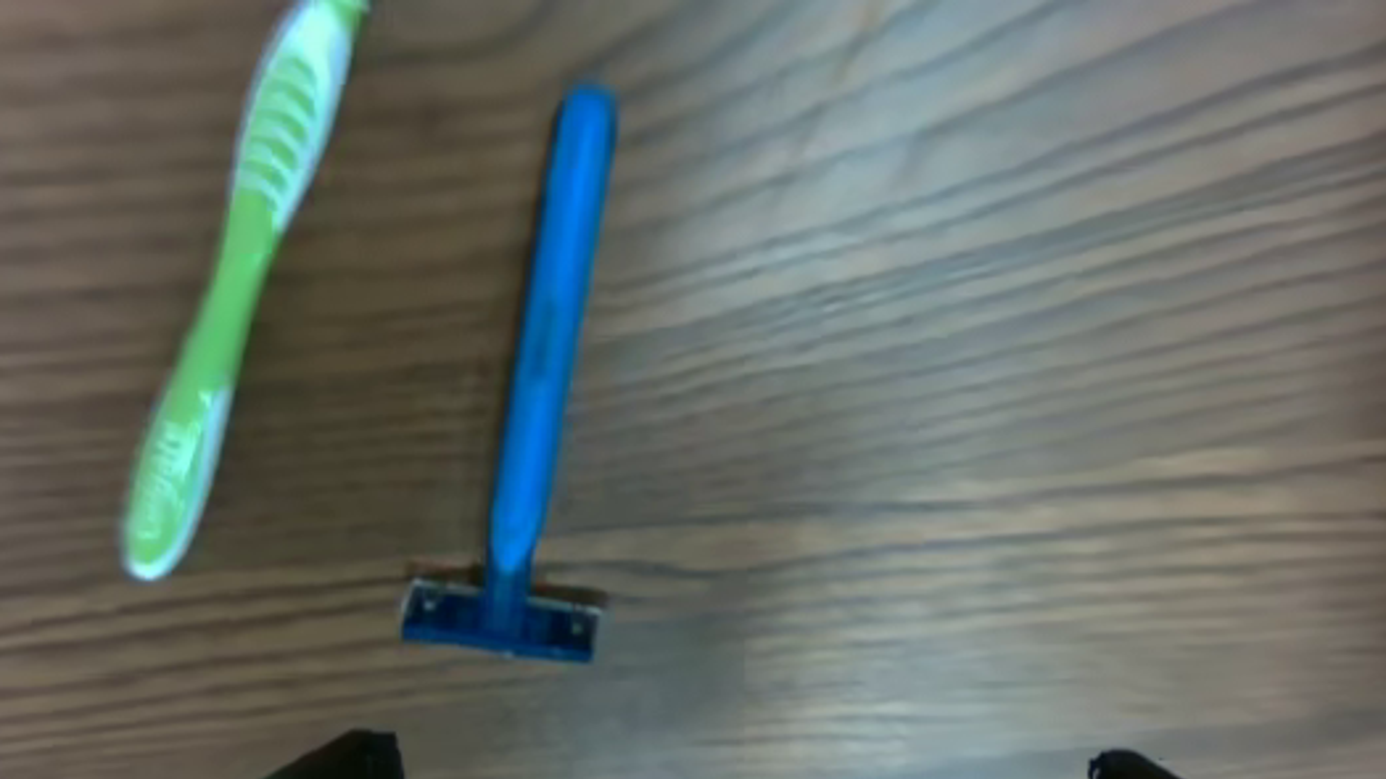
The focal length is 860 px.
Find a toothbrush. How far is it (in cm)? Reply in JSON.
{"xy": [299, 75], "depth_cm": 14.8}
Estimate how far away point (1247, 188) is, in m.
0.179
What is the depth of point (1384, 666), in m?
0.218
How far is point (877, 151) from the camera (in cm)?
17.1
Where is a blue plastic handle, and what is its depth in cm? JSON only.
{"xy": [587, 128], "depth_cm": 15.6}
